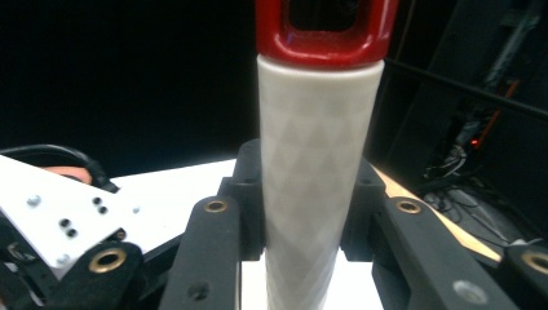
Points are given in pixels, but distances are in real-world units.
How far is pixel (374,154) to pixel (299,243)? No need to be exact.

149 cm

Tell me how far it is between pixel (317,131) and pixel (327,204). No need to be exact.

2 cm

How far off is pixel (327,204) from whoever took this picture? No need to be exact.

7 cm

